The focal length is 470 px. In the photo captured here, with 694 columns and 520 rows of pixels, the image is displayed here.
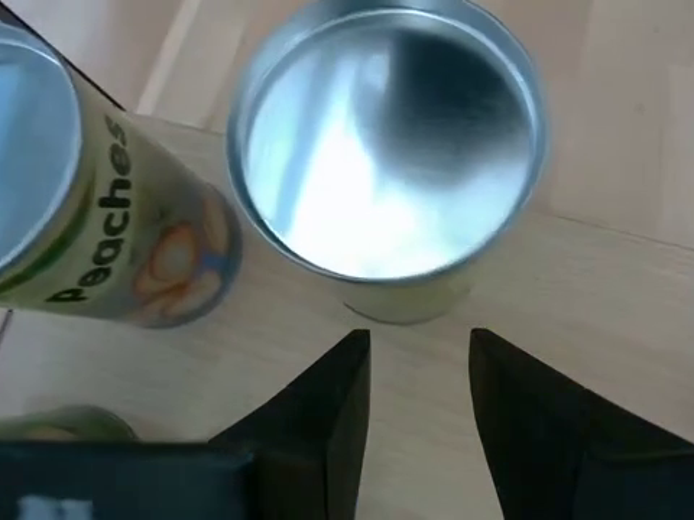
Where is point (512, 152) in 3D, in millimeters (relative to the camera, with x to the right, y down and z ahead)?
(34, -22, 95)

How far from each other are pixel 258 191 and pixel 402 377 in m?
0.106

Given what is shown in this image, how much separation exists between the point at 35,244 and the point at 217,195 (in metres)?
0.094

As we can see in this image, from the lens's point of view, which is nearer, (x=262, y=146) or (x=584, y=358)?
(x=262, y=146)

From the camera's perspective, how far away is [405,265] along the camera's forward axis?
0.310 ft

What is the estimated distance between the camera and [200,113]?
270 millimetres

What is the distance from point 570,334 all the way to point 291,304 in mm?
111

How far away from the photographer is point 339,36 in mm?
107

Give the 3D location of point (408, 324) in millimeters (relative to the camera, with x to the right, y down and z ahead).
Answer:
(24, 25, 184)

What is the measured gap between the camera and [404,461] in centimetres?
17.3

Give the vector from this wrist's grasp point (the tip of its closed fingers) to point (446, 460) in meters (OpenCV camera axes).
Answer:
(0.020, 0.054, 0.063)

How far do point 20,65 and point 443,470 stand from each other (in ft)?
0.584

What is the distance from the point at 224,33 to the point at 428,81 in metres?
0.220

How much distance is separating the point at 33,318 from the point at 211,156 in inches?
4.08

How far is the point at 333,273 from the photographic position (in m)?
0.096

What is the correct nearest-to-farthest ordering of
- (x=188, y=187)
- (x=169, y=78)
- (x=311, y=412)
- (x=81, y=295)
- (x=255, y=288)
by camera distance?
(x=311, y=412) < (x=81, y=295) < (x=188, y=187) < (x=255, y=288) < (x=169, y=78)

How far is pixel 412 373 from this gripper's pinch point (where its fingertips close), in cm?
7.6

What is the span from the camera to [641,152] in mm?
230

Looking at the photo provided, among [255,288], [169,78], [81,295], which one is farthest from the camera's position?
[169,78]

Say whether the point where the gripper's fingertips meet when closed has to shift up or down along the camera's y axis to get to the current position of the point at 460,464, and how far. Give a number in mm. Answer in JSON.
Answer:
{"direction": "down", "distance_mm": 56}

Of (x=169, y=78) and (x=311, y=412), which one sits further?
(x=169, y=78)

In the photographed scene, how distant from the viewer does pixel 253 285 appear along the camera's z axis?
19.7 cm

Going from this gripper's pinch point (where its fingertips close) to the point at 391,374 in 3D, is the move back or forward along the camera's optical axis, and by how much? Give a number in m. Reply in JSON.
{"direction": "forward", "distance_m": 0.072}

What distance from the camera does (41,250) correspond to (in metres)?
0.109

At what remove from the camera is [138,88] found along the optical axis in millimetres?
279

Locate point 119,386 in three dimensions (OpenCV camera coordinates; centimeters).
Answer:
(-9.3, 5.2, 19.6)

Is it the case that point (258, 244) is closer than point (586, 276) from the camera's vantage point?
No
